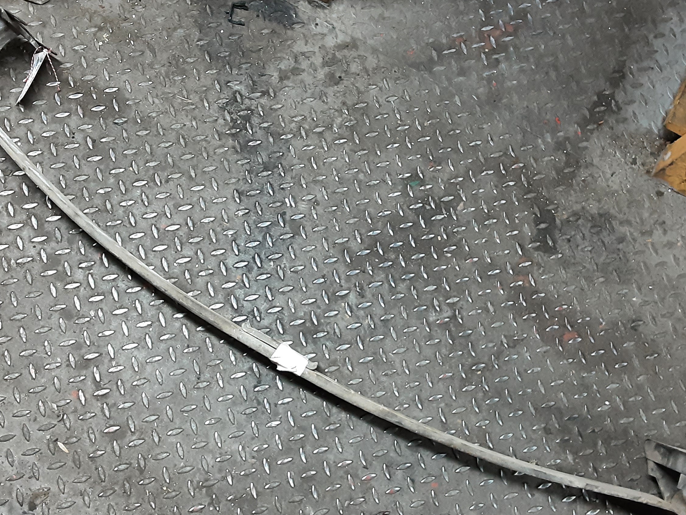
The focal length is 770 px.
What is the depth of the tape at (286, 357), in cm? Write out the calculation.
Endpoints: (274, 350), (303, 372)
Actual size ≈ 5.6 cm
Apparent size = √((303 − 274)² + (372 − 350)²) = 36 px
Distance from the camera = focal length × actual size / apparent size = 770 × 5.6 / 36 = 119.8 cm
